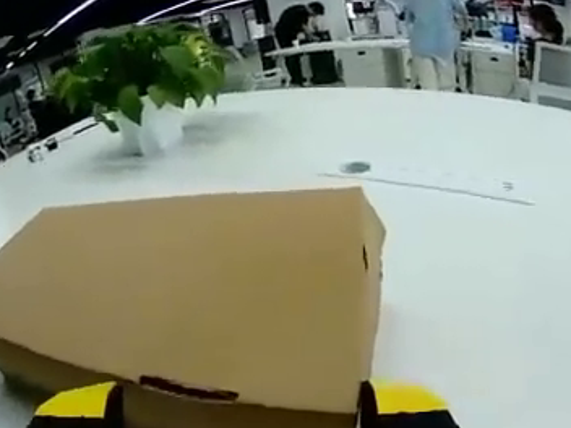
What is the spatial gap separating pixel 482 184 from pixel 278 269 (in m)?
0.351

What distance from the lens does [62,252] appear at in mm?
197

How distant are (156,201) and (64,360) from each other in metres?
0.135

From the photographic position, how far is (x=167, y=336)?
0.129m

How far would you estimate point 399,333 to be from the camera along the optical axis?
223 millimetres

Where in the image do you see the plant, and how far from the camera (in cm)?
(143, 68), 56.1 cm

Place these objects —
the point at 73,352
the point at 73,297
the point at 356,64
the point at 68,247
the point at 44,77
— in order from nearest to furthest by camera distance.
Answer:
the point at 73,352 → the point at 73,297 → the point at 68,247 → the point at 356,64 → the point at 44,77

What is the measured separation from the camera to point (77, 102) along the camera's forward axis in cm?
57.3

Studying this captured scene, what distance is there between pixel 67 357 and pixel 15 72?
6.479 metres

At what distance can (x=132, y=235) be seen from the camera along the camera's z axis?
20.0cm

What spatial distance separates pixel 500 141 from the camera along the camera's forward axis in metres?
0.496

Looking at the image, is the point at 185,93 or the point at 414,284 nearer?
the point at 414,284

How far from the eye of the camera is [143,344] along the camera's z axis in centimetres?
12.6

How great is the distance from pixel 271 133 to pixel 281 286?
21.43 inches

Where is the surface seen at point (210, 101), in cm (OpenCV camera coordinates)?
(-24.7, -38.8, 110.3)

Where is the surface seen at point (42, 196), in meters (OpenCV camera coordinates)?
(-0.521, -0.046, 0.607)

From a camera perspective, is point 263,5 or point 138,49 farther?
point 263,5

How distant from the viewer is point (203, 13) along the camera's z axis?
16.888ft
